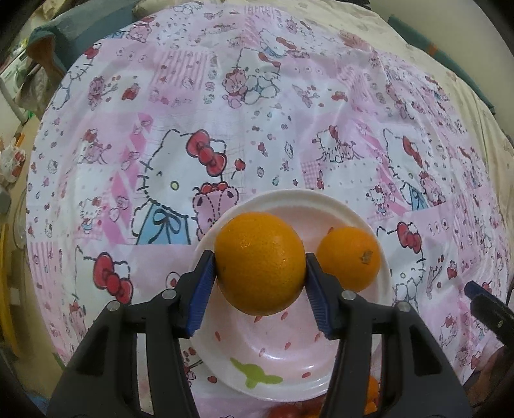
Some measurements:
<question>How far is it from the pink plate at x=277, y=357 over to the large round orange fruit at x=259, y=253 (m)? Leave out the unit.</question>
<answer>0.126</answer>
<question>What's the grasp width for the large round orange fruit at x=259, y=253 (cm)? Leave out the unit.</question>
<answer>4.8</answer>
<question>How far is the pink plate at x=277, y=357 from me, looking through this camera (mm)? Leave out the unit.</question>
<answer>141</answer>
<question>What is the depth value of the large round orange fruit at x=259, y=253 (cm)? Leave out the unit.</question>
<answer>9.4</answer>
